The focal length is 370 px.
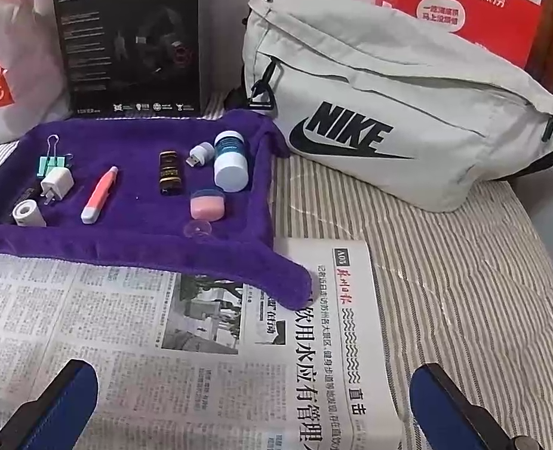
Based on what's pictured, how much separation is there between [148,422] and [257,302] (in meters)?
0.13

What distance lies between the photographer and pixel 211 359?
259 millimetres

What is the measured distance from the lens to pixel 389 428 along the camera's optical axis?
22.2 centimetres

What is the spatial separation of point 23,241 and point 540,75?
753 millimetres

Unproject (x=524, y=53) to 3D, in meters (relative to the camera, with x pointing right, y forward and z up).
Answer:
(0.372, 0.415, 0.265)

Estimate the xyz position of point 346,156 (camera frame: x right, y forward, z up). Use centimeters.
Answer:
(8.0, 41.0, 7.9)

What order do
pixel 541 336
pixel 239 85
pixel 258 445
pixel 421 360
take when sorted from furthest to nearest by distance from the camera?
pixel 239 85, pixel 541 336, pixel 421 360, pixel 258 445

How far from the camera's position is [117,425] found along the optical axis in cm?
20.7

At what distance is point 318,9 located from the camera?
0.37 meters

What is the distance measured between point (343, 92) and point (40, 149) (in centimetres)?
39.7

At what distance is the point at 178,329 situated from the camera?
10.84 inches

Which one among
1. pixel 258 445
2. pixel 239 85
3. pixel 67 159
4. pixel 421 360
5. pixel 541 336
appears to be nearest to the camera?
pixel 258 445

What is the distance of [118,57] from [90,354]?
0.40m

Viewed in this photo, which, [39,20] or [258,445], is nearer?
[258,445]

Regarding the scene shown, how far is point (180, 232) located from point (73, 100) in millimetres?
333

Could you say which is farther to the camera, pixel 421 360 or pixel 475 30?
pixel 475 30

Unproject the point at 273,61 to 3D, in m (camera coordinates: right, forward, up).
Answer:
(-0.001, 0.393, 0.188)

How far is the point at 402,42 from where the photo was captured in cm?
37.4

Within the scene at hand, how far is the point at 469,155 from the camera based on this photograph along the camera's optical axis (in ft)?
1.12

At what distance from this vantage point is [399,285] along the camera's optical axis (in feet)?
1.07

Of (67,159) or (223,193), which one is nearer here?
(223,193)

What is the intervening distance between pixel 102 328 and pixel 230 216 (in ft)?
0.54

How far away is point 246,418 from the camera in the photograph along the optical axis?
0.733 feet
